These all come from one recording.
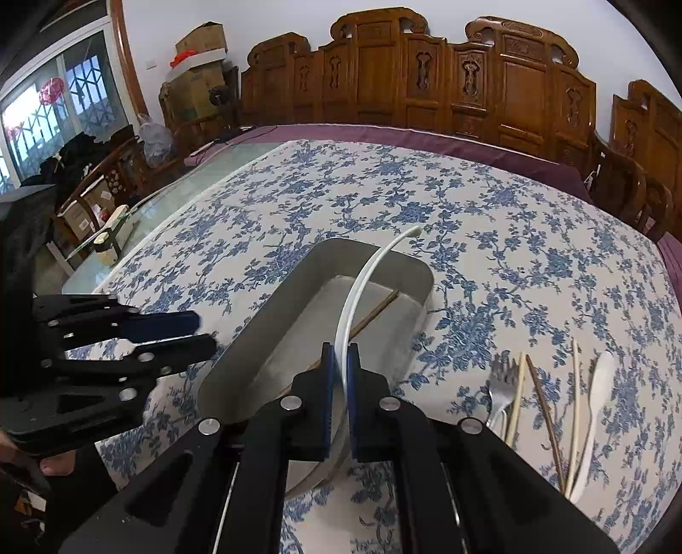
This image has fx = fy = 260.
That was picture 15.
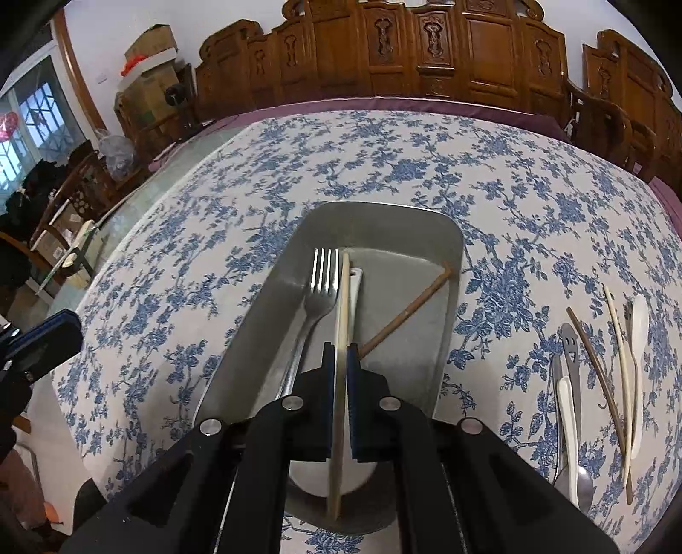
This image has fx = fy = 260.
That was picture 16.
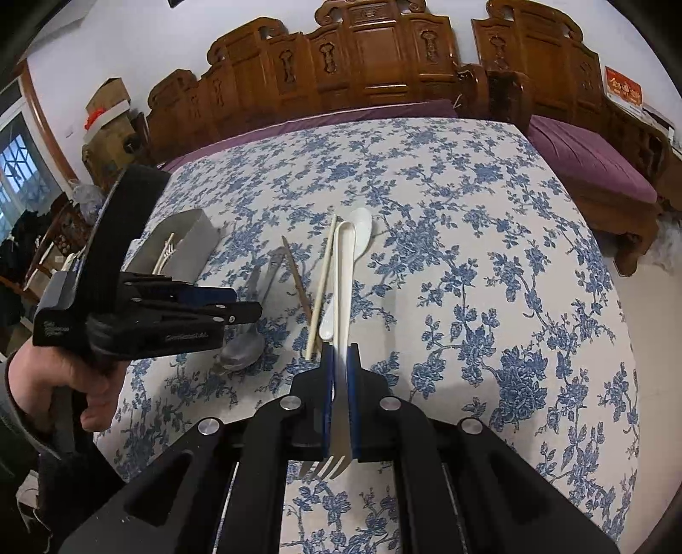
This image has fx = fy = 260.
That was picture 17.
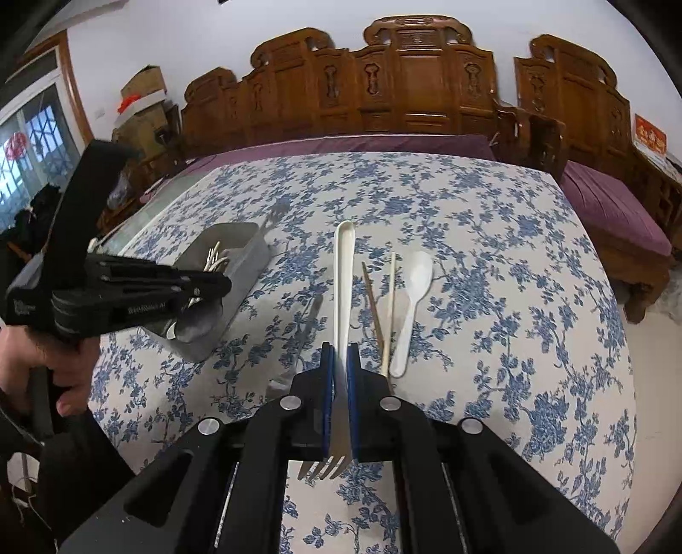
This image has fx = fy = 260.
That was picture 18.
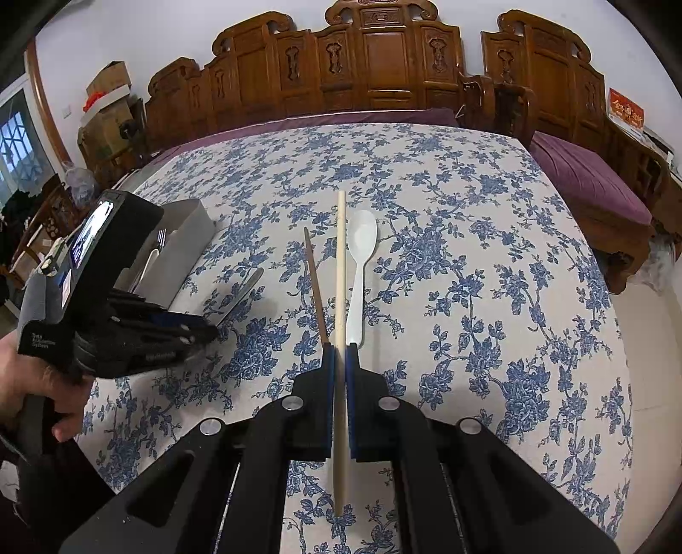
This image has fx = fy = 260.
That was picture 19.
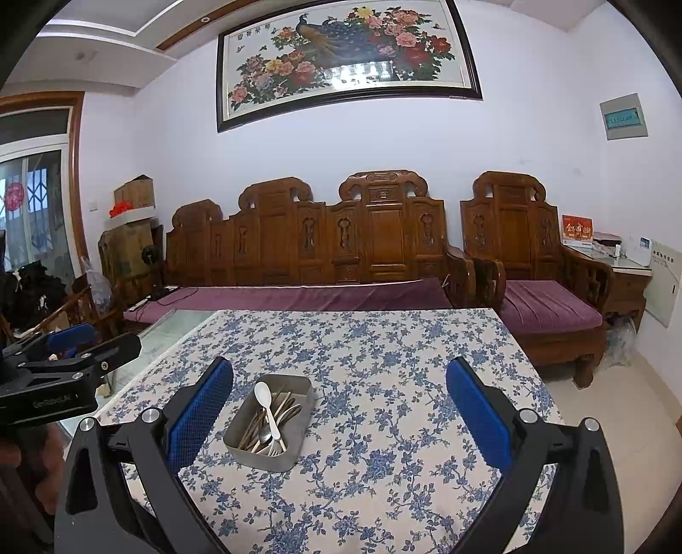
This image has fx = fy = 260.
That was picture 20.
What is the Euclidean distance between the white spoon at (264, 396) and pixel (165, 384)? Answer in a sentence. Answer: The distance is about 0.338 m.
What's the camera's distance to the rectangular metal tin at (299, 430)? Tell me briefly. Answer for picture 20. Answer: Looks like 0.429 m.
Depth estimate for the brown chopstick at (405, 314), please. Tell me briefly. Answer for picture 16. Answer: Close to 0.196 m.
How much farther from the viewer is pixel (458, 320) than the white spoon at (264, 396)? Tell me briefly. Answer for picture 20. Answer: 0.290 m more distance.
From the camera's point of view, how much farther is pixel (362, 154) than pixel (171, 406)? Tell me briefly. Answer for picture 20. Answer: Around 1.364 m, I think.
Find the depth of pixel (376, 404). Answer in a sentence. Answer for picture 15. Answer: That's 0.082 m.
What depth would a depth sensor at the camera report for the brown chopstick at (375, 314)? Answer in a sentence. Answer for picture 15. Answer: It's roughly 0.258 m from the lens.
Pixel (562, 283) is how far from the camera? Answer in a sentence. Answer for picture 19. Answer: That's 0.208 m.
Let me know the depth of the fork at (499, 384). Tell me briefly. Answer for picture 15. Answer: About 0.190 m.
